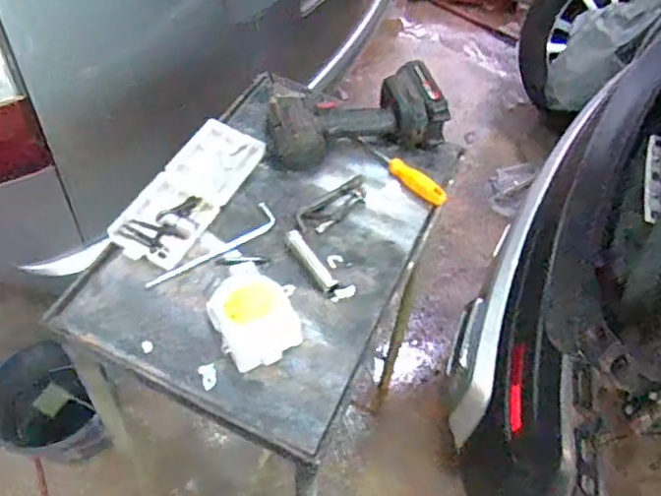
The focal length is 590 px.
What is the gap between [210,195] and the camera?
0.732m

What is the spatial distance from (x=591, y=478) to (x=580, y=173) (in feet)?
2.048

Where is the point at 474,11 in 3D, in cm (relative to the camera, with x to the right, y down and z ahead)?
(60.3, -99.0, 244.9)

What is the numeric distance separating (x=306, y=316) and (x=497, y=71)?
6.171ft

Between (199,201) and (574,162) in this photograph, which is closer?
(199,201)

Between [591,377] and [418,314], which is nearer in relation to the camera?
[591,377]

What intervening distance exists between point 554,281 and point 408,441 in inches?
24.78

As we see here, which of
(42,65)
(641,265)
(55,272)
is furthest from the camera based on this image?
(42,65)

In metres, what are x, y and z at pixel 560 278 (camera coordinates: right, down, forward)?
(0.452, 0.059, 1.153)

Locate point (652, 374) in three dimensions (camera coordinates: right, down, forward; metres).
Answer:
(0.558, 0.219, 1.014)

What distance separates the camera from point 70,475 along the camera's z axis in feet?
4.328

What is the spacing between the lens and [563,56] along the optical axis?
1846 millimetres

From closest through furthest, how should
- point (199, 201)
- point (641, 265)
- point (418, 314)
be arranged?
1. point (199, 201)
2. point (641, 265)
3. point (418, 314)

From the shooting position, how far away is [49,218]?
138.4 centimetres

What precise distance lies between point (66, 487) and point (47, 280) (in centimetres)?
49.1

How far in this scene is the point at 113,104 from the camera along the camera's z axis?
141.6 centimetres

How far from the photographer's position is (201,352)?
614 millimetres

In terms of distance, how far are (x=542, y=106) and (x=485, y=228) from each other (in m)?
0.579

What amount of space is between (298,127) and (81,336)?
35.4 cm

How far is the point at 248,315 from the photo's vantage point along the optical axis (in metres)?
0.603

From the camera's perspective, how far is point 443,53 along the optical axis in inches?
98.85

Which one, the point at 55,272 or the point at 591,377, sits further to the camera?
the point at 55,272

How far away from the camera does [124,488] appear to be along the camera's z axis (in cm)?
132.4
